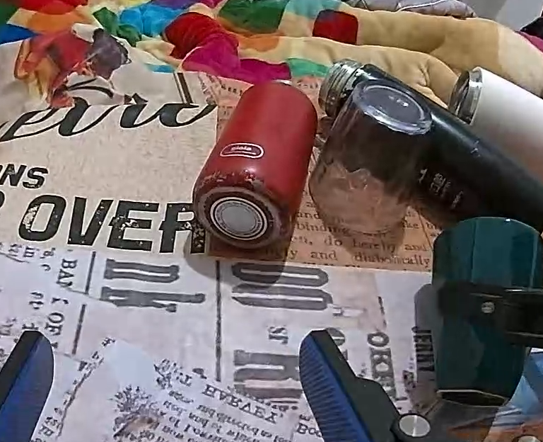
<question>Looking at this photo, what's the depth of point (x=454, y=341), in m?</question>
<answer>0.195m</answer>
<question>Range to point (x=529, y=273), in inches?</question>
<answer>7.7in</answer>
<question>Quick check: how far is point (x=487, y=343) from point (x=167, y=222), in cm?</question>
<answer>20.0cm</answer>
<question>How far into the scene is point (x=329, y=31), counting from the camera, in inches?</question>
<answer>29.5in</answer>
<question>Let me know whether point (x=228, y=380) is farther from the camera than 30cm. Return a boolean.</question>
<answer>false</answer>
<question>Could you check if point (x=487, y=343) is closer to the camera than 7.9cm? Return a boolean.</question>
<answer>false</answer>
